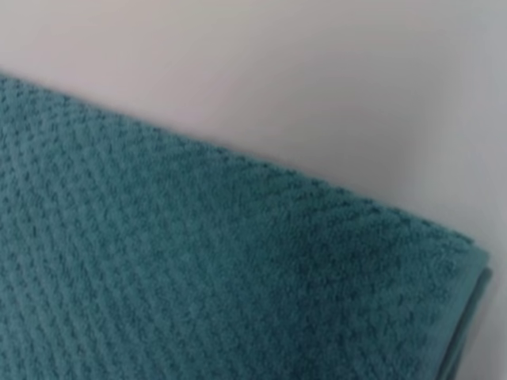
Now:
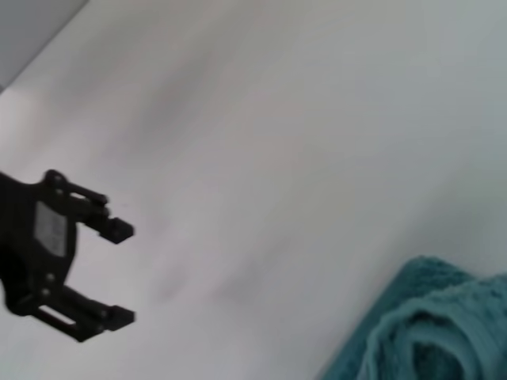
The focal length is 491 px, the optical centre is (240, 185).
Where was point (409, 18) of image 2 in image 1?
out of view
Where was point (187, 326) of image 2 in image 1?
out of view
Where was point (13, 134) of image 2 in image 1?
out of view
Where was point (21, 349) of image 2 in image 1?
out of view
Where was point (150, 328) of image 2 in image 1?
out of view
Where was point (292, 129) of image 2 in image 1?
out of view
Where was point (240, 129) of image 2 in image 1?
out of view
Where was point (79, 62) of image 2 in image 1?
out of view
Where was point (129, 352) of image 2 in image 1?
out of view
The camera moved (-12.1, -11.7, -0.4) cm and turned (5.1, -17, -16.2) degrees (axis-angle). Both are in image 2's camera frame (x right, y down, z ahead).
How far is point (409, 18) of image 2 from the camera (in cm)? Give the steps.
Same point in image 1: out of view, so can't triangulate
Estimated depth ≈ 34.6 cm
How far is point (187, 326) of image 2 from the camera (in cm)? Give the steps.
Same point in image 1: out of view, so can't triangulate
Estimated depth ≈ 33.2 cm
